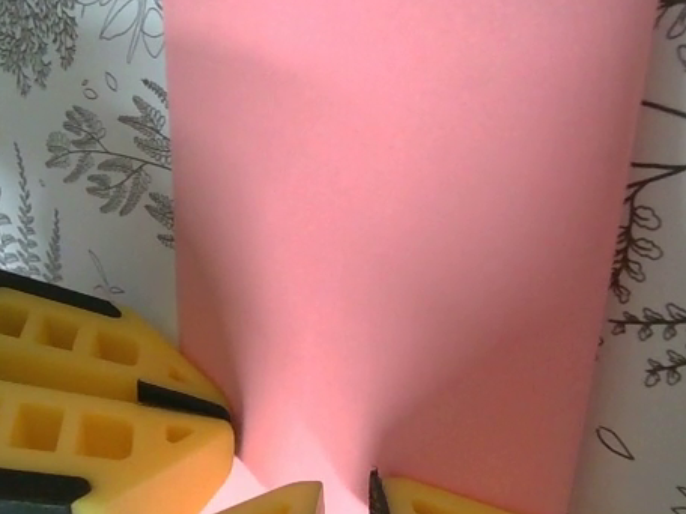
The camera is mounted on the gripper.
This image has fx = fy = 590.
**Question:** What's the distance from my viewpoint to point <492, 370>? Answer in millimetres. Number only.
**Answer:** 88

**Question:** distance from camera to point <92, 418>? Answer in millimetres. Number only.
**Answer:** 110

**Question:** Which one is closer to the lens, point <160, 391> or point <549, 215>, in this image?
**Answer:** point <549, 215>

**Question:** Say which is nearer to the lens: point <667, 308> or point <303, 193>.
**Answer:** point <667, 308>

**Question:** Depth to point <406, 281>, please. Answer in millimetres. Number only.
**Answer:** 96

